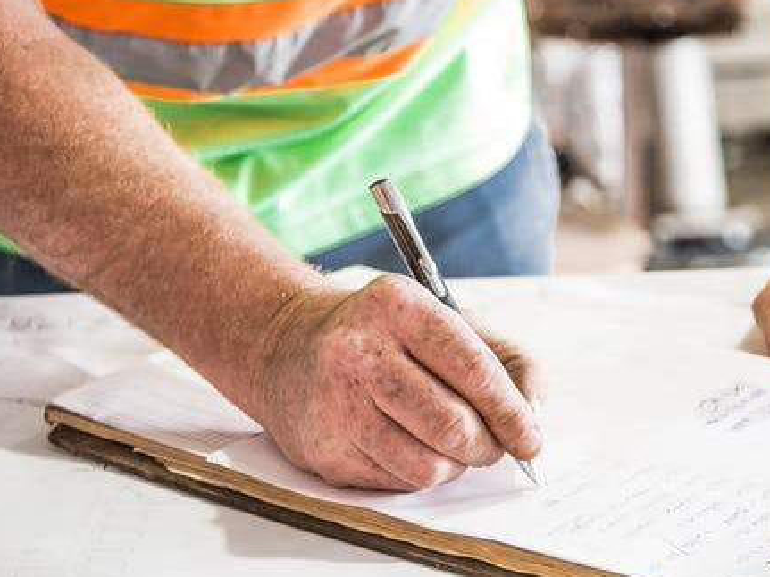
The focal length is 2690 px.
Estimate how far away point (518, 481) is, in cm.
97.9
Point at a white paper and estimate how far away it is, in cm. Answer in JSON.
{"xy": [638, 445], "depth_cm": 100.2}
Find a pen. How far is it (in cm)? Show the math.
Location: (422, 263)
Opposite edges: (379, 181), (536, 485)
Apparent size = sqrt((536 - 379)^2 + (485 - 181)^2) = 342 px
Physical size ≈ 13.2 cm
Depth = focal length * physical size / apparent size = 2690 * 13.2 / 342 = 103.8 cm
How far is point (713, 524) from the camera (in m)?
0.934
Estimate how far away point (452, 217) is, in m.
1.360
